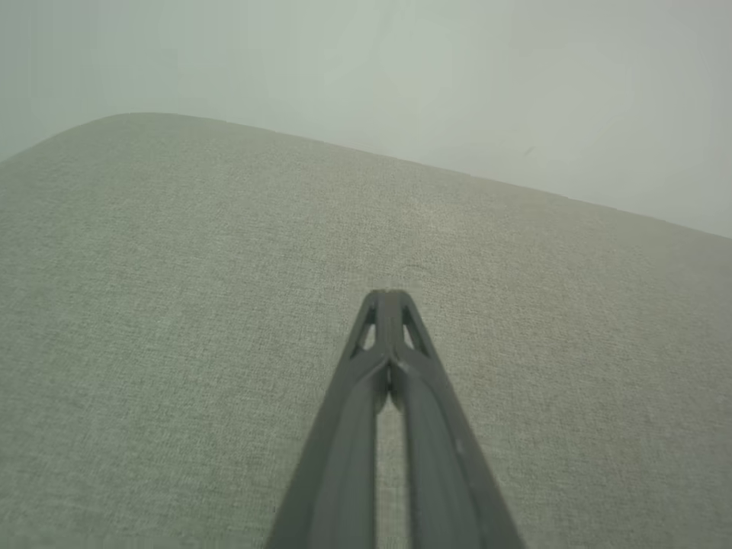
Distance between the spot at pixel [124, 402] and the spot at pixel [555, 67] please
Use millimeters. approx. 667 mm
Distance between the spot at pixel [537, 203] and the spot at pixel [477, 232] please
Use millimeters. approx. 133 mm
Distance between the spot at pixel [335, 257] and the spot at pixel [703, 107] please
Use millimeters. approx. 690 mm
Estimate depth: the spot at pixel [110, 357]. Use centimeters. approx. 18 cm
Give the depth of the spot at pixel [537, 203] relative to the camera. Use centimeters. approx. 40 cm
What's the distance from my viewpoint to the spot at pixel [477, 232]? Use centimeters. approx. 32 cm
